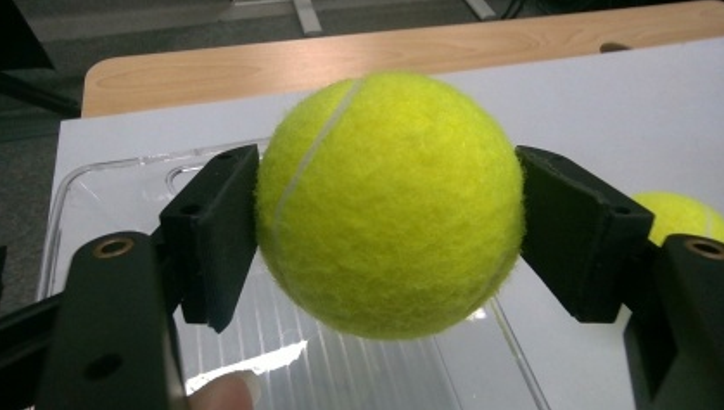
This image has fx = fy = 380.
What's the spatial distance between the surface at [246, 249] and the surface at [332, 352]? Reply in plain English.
A straight line from the surface at [246, 249] to the surface at [332, 352] would be 123 mm long.
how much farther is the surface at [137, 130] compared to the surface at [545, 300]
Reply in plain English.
The offset in depth of the surface at [137, 130] relative to the surface at [545, 300] is 41 mm.
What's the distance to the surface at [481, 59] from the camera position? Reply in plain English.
In camera coordinates, the surface at [481, 59] has a depth of 398 mm.
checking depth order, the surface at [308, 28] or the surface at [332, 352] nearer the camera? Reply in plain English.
Of the surface at [308, 28] and the surface at [332, 352], the camera is closer to the surface at [332, 352].
